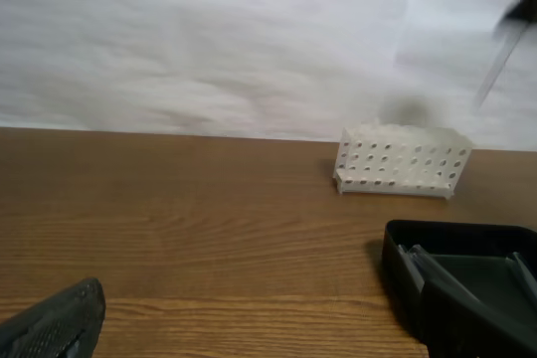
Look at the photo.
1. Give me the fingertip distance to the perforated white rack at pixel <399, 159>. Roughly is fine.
Approx. 43 cm
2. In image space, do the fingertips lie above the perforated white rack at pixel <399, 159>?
No
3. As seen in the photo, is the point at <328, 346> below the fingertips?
Yes
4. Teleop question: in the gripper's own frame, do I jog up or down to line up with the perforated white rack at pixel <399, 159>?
Down
